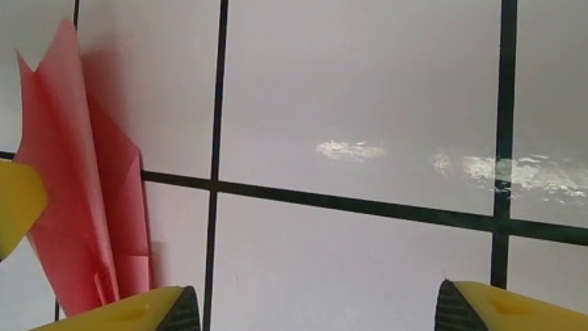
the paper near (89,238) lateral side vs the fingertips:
Left
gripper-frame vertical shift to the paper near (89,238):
Down by 7.0 cm
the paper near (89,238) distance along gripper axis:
10.5 cm
